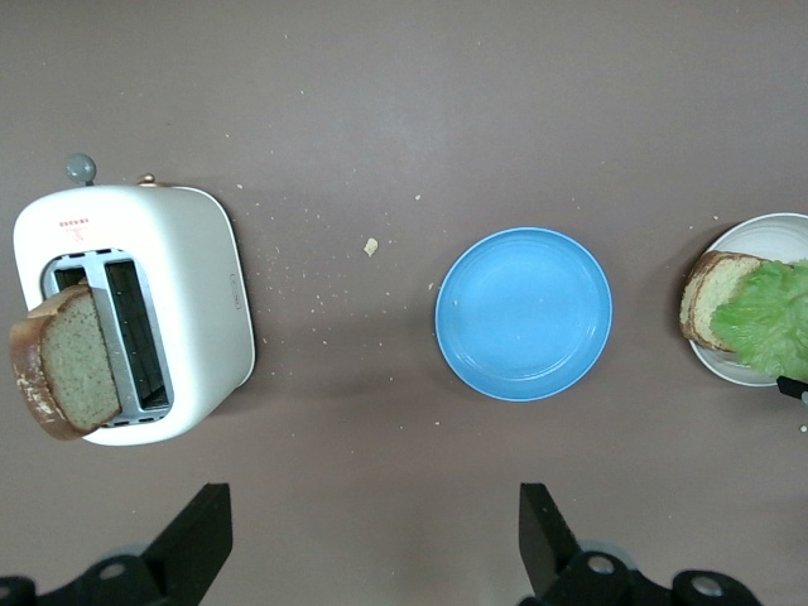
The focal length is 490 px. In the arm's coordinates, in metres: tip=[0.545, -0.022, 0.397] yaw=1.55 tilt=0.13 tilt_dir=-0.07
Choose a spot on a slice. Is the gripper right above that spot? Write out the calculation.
Slice: pixel (59, 360)
Going straight down, the gripper lands at: (400, 284)
Gap right in the image ≈ -0.245 m
Gap up in the image ≈ -0.011 m
Image right, in the arm's axes = (cos(yaw), sin(yaw)) = (cos(1.55), sin(1.55)) = (0.021, 1.000)
Image up, in the arm's axes = (-sin(yaw), cos(yaw)) = (-1.000, 0.021)
Move = gap right × image right + gap up × image up = -0.245 × (0.021, 1.000) + (-0.011) × (-1.000, 0.021) = (0.006, -0.245) m
Target = tip + move = (0.545, -0.022) + (0.006, -0.245) = (0.551, -0.267) m
Distance to move = √(0.006² + (-0.245)²) = 0.245 m
Lined up (within 0.02 m)? 0.245 ≥ 0.02, so no
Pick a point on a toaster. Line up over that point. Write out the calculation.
Toaster: pixel (153, 249)
Going straight down, the gripper lands at: (400, 284)
Gap right in the image ≈ -0.195 m
Gap up in the image ≈ 0.062 m
Image right, in the arm's axes = (cos(yaw), sin(yaw)) = (cos(1.55), sin(1.55)) = (0.021, 1.000)
Image up, in the arm's axes = (-sin(yaw), cos(yaw)) = (-1.000, 0.021)
Move = gap right × image right + gap up × image up = -0.195 × (0.021, 1.000) + 0.062 × (-1.000, 0.021) = (-0.066, -0.194) m
Target = tip + move = (0.545, -0.022) + (-0.066, -0.194) = (0.479, -0.216) m
Distance to move = √((-0.066)² + (-0.194)²) = 0.205 m
Lined up to begin with (within 0.02 m)? 0.205 ≥ 0.02, so no
